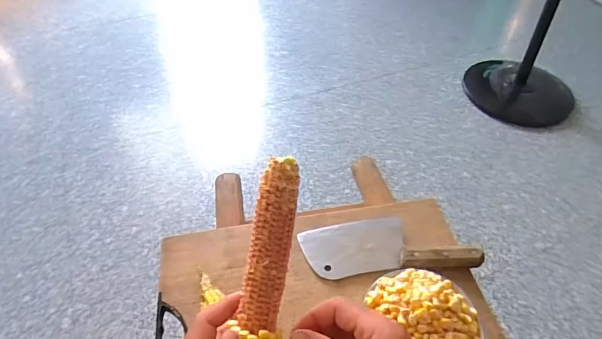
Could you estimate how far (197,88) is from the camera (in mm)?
1398

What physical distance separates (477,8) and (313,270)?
1707 mm

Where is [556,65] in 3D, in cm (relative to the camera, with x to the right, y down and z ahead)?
(94.4, -38.5, 152.2)

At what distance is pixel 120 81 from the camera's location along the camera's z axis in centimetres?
141.0

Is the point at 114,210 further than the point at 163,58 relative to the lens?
No

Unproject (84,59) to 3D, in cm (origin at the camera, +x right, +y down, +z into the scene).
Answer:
(-79.8, -40.6, 151.2)

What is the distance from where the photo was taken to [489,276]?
0.925 meters

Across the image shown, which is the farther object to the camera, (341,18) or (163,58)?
(341,18)

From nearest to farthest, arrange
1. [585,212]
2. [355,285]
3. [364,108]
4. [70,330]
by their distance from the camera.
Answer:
[355,285], [70,330], [585,212], [364,108]

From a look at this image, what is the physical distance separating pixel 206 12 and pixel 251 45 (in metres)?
0.351

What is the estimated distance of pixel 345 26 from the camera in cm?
164.1

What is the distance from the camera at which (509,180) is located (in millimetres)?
1095

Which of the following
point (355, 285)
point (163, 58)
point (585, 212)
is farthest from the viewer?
point (163, 58)

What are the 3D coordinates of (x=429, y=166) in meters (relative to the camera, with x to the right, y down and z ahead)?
(0.357, -0.007, 1.138)

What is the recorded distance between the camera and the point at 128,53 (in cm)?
152.6

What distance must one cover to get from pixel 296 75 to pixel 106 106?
2.070 ft

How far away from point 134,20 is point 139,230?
1096mm

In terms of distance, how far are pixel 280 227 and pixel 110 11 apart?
1.789m

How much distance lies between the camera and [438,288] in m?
0.417

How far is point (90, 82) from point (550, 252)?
1465 millimetres

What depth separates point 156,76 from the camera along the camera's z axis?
56.07 inches

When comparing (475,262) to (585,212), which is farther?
(585,212)

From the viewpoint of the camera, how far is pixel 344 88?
1383 mm
